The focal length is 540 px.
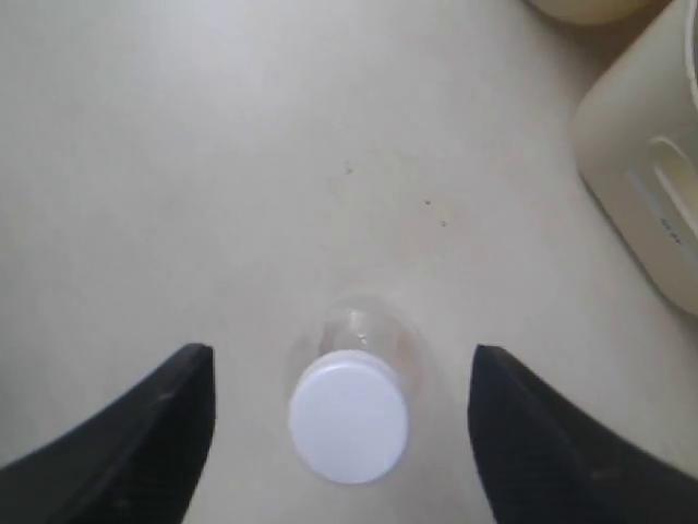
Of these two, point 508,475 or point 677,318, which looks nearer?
point 508,475

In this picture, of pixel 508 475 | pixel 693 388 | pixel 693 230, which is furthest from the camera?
pixel 693 388

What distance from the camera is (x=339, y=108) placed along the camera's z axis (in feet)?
1.077

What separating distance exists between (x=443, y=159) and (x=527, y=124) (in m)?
0.053

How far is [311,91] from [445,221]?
0.114 metres

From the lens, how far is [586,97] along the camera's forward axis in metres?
0.295

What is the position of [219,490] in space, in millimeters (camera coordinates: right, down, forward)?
(-77, 153, 330)

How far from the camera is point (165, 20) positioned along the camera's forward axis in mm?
338

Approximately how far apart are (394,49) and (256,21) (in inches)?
3.41

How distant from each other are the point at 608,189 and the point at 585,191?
2.7 cm

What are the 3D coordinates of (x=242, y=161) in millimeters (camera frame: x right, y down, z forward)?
(-65, -48, 332)

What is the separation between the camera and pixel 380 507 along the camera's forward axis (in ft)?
1.054

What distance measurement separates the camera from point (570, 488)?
7.4 centimetres

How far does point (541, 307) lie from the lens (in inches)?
12.50

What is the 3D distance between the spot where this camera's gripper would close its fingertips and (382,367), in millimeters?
58

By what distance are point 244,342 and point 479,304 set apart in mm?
144

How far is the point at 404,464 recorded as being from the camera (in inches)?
12.64

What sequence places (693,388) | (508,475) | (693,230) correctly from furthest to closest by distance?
(693,388), (693,230), (508,475)

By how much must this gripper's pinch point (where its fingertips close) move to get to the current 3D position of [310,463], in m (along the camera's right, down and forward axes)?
(-0.011, 0.039, 0.051)

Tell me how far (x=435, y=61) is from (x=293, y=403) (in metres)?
0.231

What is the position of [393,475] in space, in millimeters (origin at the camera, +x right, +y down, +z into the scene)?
(27, 140, 321)

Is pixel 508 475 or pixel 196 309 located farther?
pixel 196 309

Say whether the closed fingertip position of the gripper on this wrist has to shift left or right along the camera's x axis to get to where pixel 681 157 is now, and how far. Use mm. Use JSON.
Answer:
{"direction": "right", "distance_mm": 130}

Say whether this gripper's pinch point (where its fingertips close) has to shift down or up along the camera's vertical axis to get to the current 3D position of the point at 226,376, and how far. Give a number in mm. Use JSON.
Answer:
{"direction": "down", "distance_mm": 52}

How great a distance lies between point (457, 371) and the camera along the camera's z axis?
32.0 cm

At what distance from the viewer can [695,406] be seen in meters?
0.309

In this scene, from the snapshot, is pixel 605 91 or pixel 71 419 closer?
pixel 605 91
